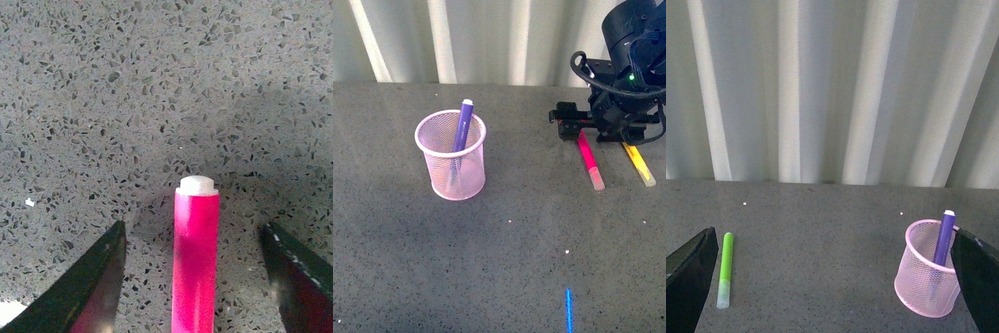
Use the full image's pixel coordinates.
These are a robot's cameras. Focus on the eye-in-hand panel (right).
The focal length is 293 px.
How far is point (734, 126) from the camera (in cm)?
58.8
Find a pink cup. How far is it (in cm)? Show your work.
Pixel: (930, 292)
Edge pixels: (909, 226), (935, 317)
Size in pixels = √((935 − 909)² + (317 − 226)²) = 95 px
True size ≈ 12.5 cm
Distance from the camera = focal length × true size ÷ size in pixels = 293 × 12.5 ÷ 95 = 38.6 cm
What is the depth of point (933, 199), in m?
0.625
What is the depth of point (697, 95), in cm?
58.5
